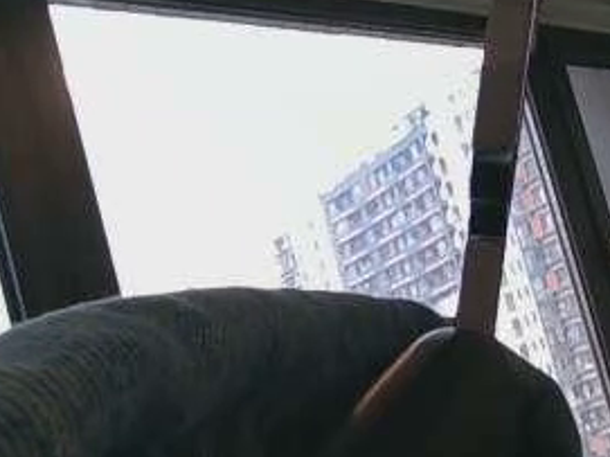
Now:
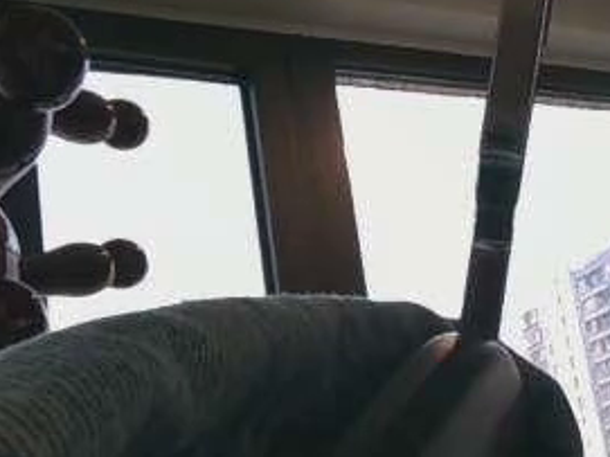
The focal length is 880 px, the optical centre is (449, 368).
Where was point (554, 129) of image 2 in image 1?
[291, 54]
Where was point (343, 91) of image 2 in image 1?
[56, 11]
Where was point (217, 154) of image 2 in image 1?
out of view
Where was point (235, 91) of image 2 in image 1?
out of view
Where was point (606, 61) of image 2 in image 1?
out of view
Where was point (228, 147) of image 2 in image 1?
out of view
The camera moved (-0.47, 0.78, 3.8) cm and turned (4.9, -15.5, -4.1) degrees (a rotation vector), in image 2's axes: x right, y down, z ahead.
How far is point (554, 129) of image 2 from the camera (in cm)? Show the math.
Same point in image 1: (291, 54)
Lens distortion: small
Without the rotation = (291, 54) rotated by (-4.9, 15.5, 4.1) degrees = (551, 137)
Disparity in y = 137 − 129 = 8 px, too small to triangulate
Depth ≈ 185.4 cm
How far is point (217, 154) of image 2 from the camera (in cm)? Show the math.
Same point in image 1: out of view, so can't triangulate
Depth ≈ 157.2 cm
